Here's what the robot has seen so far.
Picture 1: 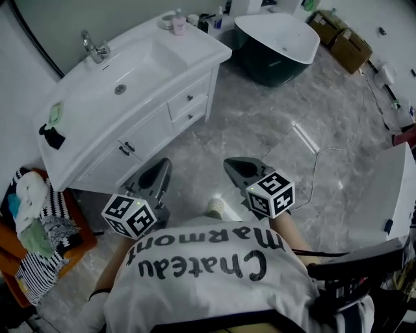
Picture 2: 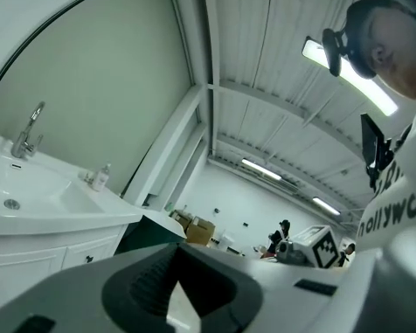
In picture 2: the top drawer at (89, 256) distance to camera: 34 centimeters
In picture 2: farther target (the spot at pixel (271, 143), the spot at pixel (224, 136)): the spot at pixel (224, 136)
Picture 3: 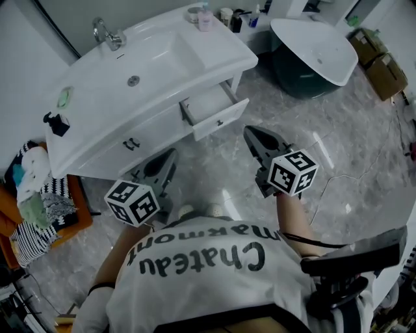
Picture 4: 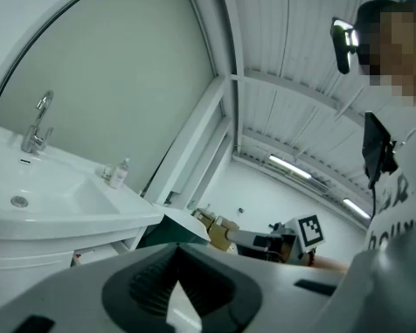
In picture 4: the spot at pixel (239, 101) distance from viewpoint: 236 centimeters
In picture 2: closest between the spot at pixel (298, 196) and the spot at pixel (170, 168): the spot at pixel (170, 168)
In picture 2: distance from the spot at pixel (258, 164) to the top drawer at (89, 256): 381 centimeters
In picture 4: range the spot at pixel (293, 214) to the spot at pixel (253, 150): 242 centimeters
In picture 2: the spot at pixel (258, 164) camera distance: 363 centimeters
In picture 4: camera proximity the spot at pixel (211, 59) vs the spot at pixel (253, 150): the spot at pixel (211, 59)
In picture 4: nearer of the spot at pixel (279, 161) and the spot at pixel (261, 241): the spot at pixel (261, 241)
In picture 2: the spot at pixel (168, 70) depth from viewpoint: 130 centimeters
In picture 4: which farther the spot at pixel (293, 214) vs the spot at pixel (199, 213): the spot at pixel (293, 214)
